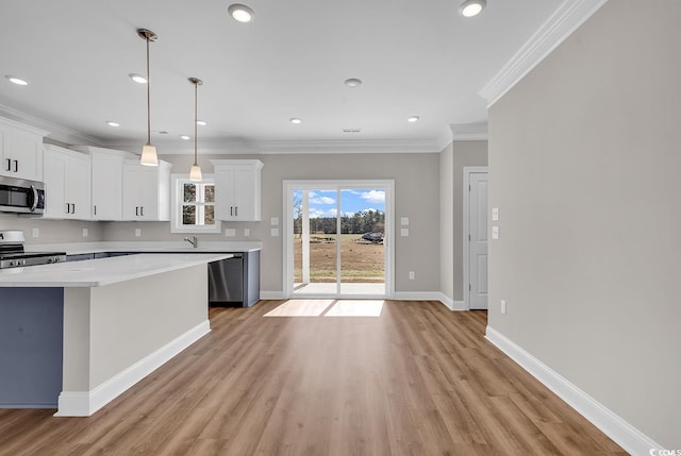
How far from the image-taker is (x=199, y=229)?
5.45 m

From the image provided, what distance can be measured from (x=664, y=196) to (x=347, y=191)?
419 cm

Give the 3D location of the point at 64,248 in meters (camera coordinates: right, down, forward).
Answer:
(-4.04, 0.30, 4.75)

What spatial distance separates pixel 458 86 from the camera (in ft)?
10.9

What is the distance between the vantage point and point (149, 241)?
5.46 meters

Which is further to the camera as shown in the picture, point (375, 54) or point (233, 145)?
point (233, 145)

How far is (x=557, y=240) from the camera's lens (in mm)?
2289

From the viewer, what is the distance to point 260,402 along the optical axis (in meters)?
2.16

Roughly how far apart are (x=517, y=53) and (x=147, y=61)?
10.2ft

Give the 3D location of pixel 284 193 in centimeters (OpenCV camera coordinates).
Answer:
(-93, -56, 538)

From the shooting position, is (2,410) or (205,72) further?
(205,72)

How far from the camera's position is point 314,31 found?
2.38 metres

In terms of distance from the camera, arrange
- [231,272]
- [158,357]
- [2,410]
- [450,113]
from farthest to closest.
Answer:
[231,272] → [450,113] → [158,357] → [2,410]

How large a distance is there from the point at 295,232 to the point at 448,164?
2.65 meters

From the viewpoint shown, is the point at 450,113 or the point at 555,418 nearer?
the point at 555,418

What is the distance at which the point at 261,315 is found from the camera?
4.39 metres

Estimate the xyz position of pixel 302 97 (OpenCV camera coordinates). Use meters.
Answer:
(-0.41, -1.43, 3.55)

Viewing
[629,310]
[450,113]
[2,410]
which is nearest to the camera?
[629,310]

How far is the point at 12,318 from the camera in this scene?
6.77ft

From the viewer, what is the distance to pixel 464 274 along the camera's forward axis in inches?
182

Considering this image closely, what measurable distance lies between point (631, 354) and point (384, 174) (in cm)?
406

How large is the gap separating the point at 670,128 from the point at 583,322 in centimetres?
118

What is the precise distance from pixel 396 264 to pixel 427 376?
2.84 m
